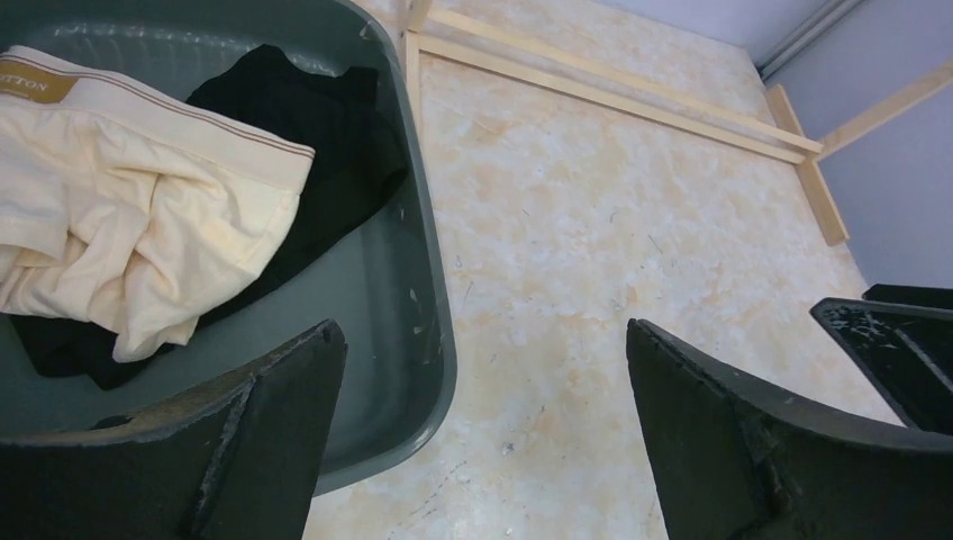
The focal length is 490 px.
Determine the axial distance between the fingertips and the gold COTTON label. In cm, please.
17.4 cm
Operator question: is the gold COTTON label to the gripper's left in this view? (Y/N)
Y
